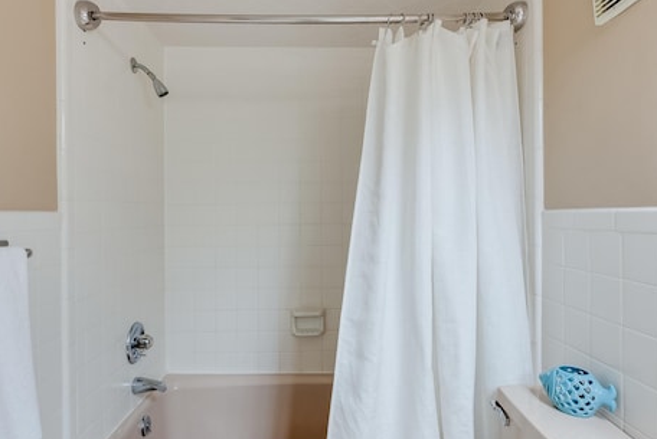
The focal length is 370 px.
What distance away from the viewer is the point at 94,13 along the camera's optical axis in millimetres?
1160

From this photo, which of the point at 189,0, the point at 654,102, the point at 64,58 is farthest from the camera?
the point at 189,0

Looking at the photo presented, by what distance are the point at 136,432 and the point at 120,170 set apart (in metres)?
1.06

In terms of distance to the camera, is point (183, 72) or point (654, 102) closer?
point (654, 102)

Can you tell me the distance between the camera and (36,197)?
3.33 feet

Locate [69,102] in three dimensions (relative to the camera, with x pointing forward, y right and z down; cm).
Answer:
(111, -80, -36)

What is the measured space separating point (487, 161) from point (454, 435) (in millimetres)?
818

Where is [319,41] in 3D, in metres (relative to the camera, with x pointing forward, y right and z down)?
(1.83, -0.05, -0.90)

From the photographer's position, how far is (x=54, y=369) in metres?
1.07

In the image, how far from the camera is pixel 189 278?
196cm

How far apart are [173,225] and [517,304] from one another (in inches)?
64.4

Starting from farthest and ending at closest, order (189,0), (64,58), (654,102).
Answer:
(189,0), (64,58), (654,102)

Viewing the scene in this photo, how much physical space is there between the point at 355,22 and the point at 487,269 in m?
0.87

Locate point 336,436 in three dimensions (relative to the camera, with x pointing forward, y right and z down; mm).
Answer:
(1136, 22, 657)

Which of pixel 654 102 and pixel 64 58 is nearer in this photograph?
pixel 654 102

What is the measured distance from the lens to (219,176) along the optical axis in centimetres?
196

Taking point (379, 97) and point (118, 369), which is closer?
point (379, 97)

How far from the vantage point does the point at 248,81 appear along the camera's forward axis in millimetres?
1926

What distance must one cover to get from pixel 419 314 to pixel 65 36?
136 cm

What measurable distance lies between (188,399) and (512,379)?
4.90ft

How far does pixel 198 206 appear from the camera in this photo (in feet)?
6.41

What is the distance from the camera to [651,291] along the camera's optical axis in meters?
0.78

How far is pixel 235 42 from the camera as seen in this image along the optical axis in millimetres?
1844
